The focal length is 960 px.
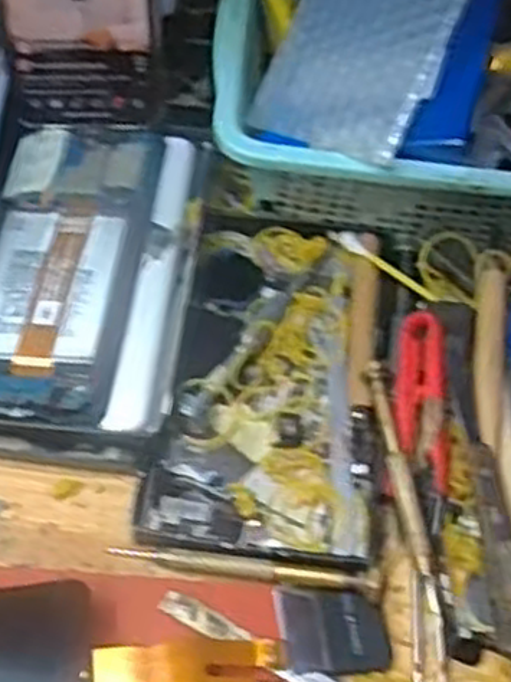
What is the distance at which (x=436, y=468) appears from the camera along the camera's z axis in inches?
15.60

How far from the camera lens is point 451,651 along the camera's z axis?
36.8cm

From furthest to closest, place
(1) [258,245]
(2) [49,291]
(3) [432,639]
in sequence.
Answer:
(1) [258,245]
(2) [49,291]
(3) [432,639]

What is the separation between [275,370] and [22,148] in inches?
6.46

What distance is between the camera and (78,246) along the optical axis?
43.2 centimetres

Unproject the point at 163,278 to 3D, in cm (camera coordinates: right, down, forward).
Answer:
(-4.1, -2.8, 43.0)

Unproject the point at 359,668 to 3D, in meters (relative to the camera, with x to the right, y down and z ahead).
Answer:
(0.040, 0.126, 0.366)

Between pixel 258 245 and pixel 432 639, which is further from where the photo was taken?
pixel 258 245

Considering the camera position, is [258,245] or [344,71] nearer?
[344,71]

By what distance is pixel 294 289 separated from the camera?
0.455 meters

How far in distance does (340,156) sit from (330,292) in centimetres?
6.9

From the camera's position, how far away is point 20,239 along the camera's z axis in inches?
17.07

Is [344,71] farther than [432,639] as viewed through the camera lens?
Yes

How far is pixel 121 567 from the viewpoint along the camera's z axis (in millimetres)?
386

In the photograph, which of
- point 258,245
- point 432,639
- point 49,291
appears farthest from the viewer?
point 258,245

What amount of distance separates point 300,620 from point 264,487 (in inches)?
2.32

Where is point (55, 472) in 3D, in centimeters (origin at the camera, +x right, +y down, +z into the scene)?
(-8.6, 5.6, 40.7)

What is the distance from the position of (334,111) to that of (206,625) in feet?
0.731

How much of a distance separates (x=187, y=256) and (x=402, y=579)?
0.169 m

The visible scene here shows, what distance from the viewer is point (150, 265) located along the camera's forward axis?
1.413ft

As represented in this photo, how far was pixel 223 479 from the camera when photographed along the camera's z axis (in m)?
0.407

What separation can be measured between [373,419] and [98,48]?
0.213m

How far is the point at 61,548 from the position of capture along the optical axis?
39.1 cm
